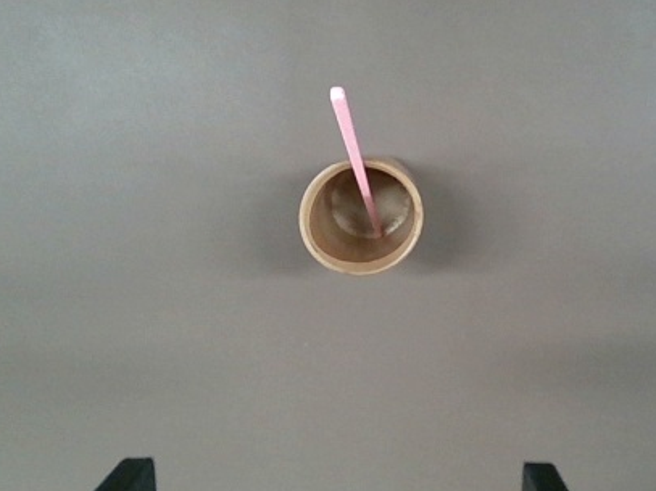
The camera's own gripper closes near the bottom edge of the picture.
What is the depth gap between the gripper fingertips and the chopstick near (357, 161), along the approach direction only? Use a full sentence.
Ignoring sideways offset, the chopstick near (357, 161) is ahead of the fingertips along the gripper's axis by 23.9 cm.
